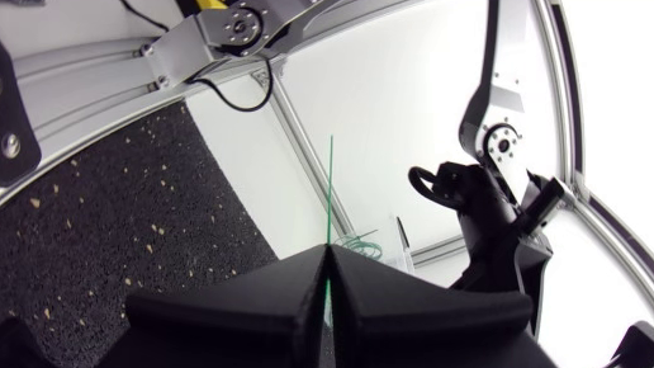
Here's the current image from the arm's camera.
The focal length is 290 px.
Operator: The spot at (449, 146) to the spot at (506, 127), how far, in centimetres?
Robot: 51.4
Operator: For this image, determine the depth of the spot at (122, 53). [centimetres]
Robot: 19.8
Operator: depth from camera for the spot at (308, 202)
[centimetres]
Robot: 67.8
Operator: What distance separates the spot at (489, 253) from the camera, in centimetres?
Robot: 19.8
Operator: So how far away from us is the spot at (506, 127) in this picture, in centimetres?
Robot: 23.8
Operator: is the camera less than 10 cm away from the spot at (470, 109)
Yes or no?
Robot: No
